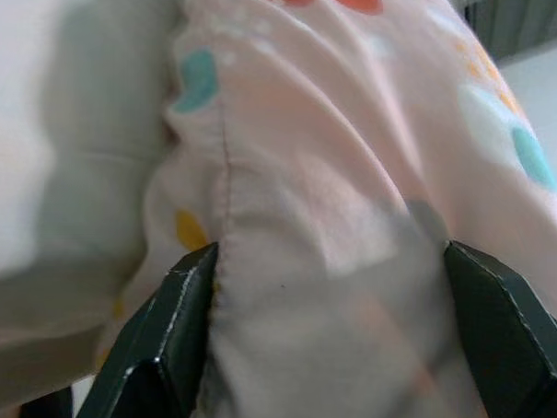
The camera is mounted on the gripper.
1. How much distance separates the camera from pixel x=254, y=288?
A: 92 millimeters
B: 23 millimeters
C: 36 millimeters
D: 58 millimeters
A: 92 millimeters
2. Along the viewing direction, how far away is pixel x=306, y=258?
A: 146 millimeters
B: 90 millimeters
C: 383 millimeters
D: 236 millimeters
B: 90 millimeters
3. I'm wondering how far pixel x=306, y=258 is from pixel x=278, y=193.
18 millimeters
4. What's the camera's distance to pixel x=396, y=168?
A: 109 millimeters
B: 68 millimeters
A: 109 millimeters
